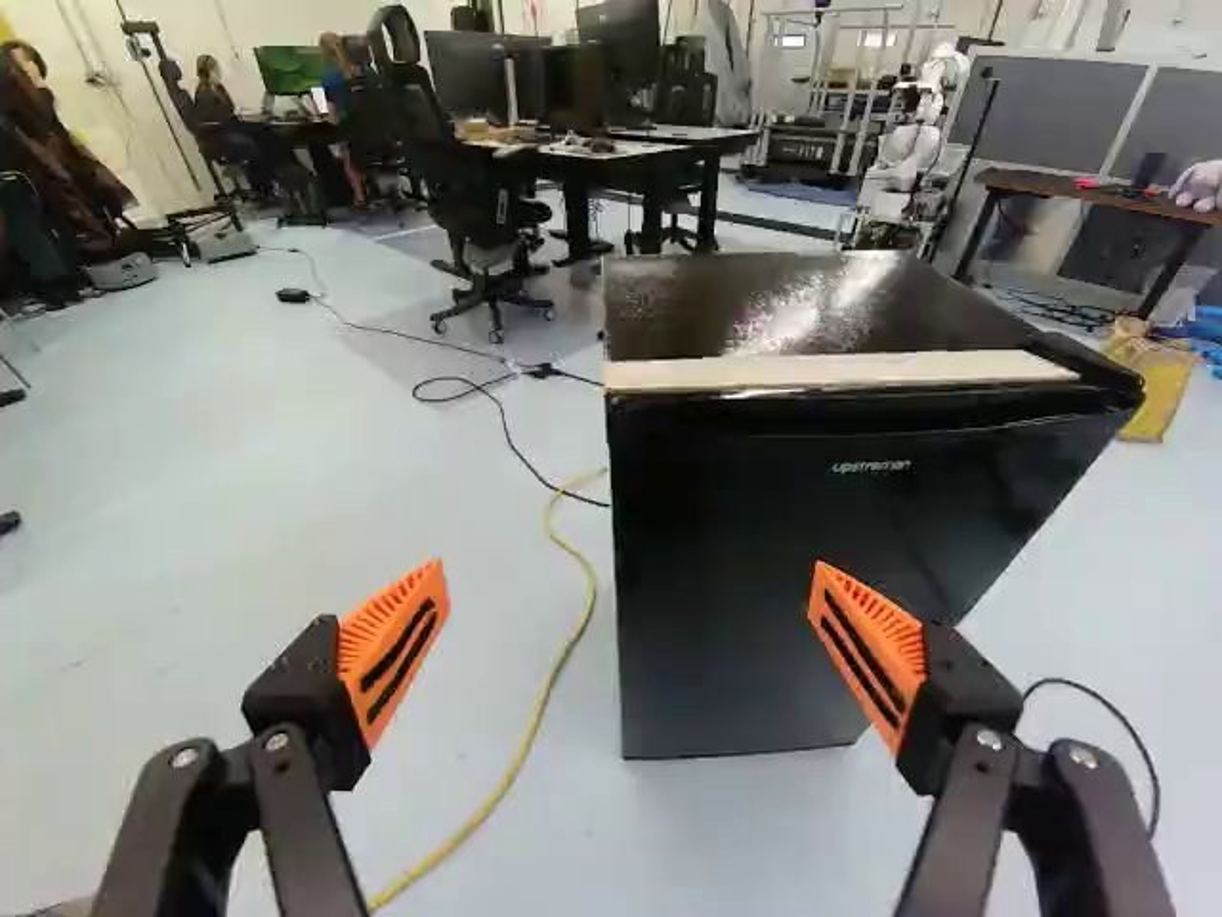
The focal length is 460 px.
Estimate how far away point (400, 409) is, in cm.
179.7
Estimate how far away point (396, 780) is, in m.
0.83
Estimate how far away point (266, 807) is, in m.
0.09
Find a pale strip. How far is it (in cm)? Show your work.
Location: (841, 373)
Endpoints: (604, 377), (1062, 367)
Size in the image = √((1062 - 604)² + (377 - 367)²) = 458 px
Physical size ≈ 41.5 cm
Distance = focal length × physical size / size in the image = 460 × 41.5 / 458 = 41.7 cm
